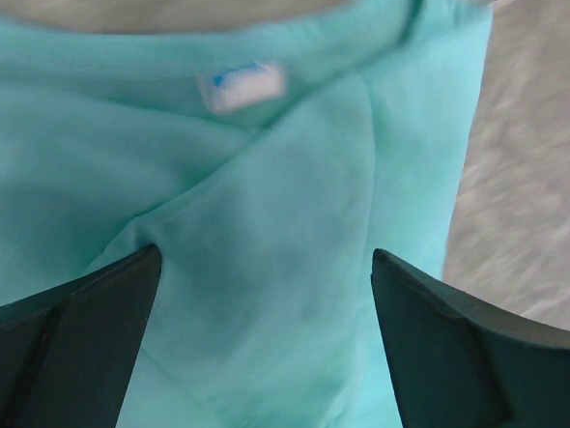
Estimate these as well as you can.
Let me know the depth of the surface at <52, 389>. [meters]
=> 0.081
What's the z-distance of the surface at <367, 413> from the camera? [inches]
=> 10.9
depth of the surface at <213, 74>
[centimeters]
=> 13.1
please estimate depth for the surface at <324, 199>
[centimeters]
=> 17.5
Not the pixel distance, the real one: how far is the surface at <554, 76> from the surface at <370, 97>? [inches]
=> 6.1
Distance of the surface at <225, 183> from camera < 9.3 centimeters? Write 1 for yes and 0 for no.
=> 0
